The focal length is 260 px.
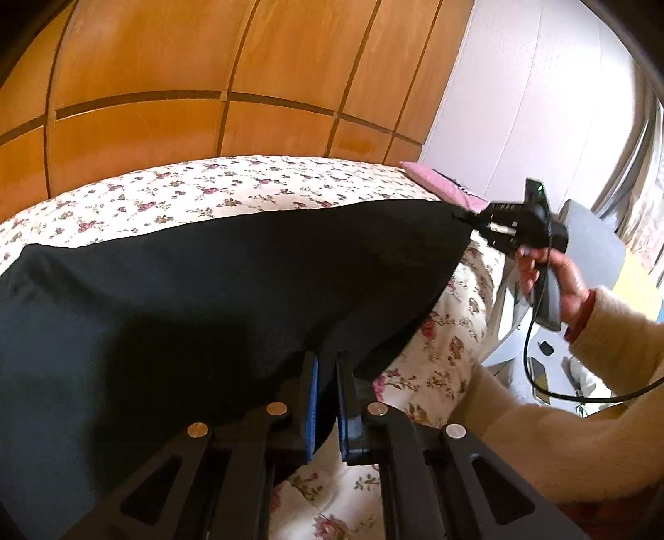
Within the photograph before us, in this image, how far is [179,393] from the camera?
0.329ft

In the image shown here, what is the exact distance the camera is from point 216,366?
118 mm

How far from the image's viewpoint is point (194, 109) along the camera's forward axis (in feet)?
1.24

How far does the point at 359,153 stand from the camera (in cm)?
85.0

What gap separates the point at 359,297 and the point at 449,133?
1303mm

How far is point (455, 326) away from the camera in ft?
0.68

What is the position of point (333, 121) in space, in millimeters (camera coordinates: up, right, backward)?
(508, 25, -664)

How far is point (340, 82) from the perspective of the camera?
569mm

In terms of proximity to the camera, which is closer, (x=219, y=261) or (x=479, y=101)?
(x=219, y=261)

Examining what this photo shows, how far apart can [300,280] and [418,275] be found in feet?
0.35

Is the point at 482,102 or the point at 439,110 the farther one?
the point at 439,110

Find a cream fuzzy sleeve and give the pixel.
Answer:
(618,342)

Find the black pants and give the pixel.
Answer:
(232, 282)

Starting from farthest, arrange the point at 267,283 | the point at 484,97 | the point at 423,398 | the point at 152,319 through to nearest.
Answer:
the point at 484,97 → the point at 267,283 → the point at 423,398 → the point at 152,319

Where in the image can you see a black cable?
(582, 399)

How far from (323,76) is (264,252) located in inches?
24.87

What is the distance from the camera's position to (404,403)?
0.14 m

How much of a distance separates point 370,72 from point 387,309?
2.706 ft

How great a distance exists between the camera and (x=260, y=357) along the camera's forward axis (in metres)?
0.13

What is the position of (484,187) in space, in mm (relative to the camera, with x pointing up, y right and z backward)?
(502, 797, -1032)

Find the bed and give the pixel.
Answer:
[249, 187]
